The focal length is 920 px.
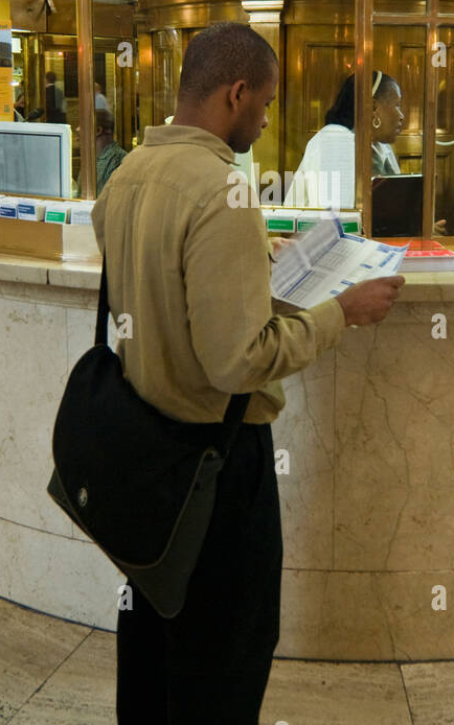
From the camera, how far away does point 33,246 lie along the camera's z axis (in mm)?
3811

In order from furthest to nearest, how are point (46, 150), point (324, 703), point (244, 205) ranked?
point (46, 150) > point (324, 703) > point (244, 205)

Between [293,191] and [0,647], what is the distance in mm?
2250

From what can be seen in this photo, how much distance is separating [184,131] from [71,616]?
252 centimetres

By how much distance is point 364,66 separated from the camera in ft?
12.4

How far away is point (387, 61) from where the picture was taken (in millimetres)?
5567

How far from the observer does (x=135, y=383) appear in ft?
7.39

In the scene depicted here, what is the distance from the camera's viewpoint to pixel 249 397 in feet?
7.27

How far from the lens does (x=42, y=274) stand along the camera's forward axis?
3.54 m

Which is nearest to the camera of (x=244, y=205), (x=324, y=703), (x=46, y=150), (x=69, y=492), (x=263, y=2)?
(x=244, y=205)

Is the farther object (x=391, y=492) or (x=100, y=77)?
(x=100, y=77)

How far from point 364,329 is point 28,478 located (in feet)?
5.15

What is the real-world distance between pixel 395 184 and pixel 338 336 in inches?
78.2

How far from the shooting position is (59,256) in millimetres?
3708

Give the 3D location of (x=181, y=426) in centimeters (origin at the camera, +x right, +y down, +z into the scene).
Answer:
(-10, 15, 220)

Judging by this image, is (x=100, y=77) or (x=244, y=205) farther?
(x=100, y=77)

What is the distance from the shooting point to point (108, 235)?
7.34 feet

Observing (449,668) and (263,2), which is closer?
(449,668)

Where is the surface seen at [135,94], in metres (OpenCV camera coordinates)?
(-0.81, -2.36, 7.88)

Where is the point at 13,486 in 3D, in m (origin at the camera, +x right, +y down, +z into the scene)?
(-0.89, 0.51, 4.02)

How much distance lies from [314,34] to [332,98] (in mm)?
421

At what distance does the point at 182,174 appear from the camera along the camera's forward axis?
2.01 metres

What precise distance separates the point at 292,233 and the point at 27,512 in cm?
161
